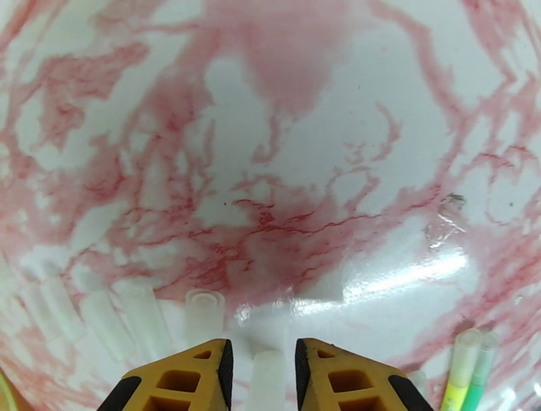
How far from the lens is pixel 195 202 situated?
100mm

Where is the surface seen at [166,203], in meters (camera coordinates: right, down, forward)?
(-0.036, -0.002, 0.101)

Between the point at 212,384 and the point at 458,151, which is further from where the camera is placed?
the point at 458,151

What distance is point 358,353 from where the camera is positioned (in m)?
0.11

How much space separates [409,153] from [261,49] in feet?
0.20

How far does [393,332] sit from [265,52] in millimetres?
123

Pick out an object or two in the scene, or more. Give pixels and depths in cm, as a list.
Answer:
- capped pens (468,361): 10.2 cm

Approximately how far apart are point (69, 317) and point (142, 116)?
121 mm

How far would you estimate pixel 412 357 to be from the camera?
113mm

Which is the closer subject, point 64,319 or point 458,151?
point 458,151

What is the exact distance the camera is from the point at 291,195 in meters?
0.10

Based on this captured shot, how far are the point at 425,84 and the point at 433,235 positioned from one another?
0.06 metres

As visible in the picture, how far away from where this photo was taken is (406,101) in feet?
0.28

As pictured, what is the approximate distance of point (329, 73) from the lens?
8.4 cm

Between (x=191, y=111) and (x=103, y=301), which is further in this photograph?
(x=103, y=301)

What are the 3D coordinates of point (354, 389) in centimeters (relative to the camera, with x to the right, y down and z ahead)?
(2.7, 5.3, 6.9)

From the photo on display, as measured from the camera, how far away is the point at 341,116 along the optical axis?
0.09 m

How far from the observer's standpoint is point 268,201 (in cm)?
9.8
